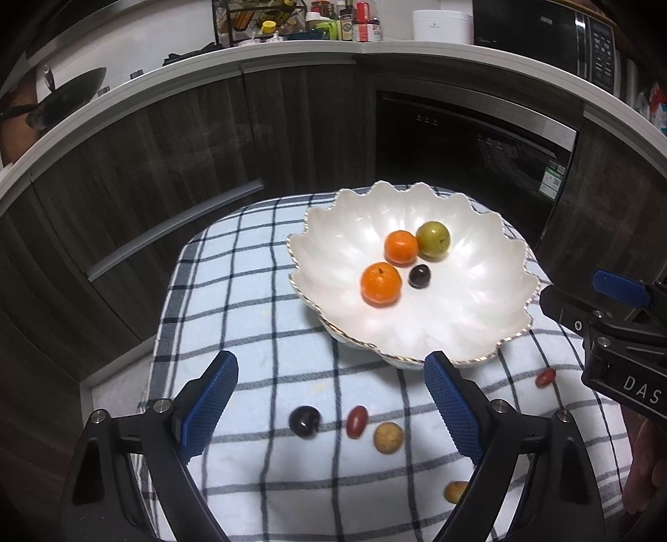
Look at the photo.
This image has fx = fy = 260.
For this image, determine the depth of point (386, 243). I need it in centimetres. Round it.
31 centimetres.

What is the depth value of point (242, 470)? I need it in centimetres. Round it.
Depth: 17 centimetres.

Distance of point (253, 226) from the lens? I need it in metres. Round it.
Around 0.41 metres.

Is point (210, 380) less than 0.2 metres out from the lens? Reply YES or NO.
YES.

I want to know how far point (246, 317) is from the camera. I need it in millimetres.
Point (246, 317) sits about 285 millimetres away.

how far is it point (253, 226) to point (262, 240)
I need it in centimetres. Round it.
Around 5 centimetres, point to point.

